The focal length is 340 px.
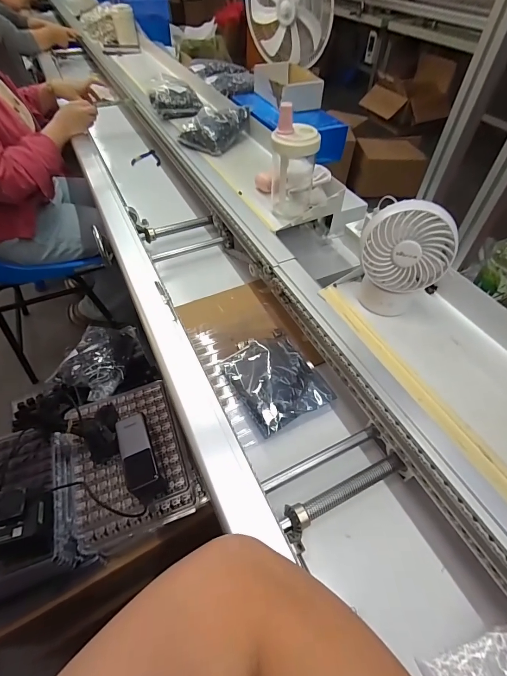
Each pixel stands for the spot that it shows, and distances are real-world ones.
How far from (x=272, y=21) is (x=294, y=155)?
1.104 m

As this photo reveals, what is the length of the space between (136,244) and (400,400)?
1.610ft

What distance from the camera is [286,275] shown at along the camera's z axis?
558 millimetres

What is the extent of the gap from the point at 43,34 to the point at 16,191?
1125 millimetres

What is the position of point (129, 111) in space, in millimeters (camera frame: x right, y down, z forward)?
(-413, -756, 1139)

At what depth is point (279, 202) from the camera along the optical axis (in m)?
0.651

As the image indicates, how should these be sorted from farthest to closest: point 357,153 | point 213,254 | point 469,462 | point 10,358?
point 357,153 > point 10,358 > point 213,254 > point 469,462

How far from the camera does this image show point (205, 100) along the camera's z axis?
0.960 m

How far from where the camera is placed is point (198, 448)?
374 mm

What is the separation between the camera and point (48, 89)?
37.59 inches

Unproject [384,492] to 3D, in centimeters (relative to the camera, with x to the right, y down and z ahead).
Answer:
(17.4, 20.5, 45.3)

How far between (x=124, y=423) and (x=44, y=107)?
3.167ft

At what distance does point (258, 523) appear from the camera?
330mm

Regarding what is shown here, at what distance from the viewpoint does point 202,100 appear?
0.958 m

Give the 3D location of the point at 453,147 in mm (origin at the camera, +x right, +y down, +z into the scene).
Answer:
(369, -350, 626)

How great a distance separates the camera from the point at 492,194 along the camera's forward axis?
59.6cm

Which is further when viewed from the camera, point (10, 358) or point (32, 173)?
point (10, 358)

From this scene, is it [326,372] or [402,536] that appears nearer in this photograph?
[402,536]

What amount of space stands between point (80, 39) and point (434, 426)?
2114 millimetres

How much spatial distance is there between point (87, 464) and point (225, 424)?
1.173 feet

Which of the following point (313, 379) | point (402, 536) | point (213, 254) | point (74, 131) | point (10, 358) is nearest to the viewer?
point (402, 536)

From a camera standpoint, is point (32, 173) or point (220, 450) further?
point (32, 173)

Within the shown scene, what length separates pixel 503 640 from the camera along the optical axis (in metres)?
0.335
